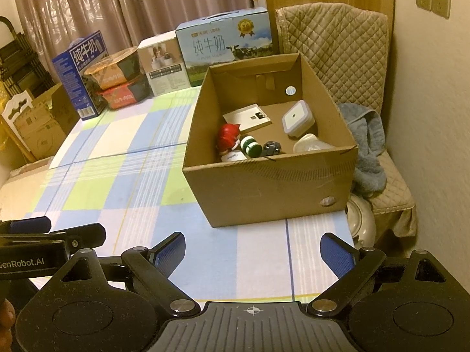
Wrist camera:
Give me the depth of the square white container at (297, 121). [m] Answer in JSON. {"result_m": 0.451}
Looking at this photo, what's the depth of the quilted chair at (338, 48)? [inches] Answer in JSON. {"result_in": 28.7}
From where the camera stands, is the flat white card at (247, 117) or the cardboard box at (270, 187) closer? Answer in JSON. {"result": "cardboard box"}
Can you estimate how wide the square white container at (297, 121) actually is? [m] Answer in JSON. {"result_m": 0.069}
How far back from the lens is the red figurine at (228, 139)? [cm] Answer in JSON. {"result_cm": 45.2}
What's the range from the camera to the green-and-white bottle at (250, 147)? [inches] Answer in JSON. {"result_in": 17.3}
